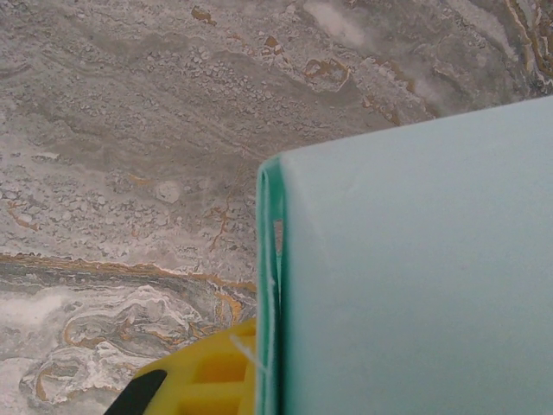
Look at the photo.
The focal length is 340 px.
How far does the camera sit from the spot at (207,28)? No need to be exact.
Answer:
6 in
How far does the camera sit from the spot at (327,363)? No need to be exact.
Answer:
3 in
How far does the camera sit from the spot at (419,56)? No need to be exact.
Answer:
7 in
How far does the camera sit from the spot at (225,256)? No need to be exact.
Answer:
6 in
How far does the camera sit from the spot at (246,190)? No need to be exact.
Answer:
6 in
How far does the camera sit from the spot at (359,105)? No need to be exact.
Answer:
7 in
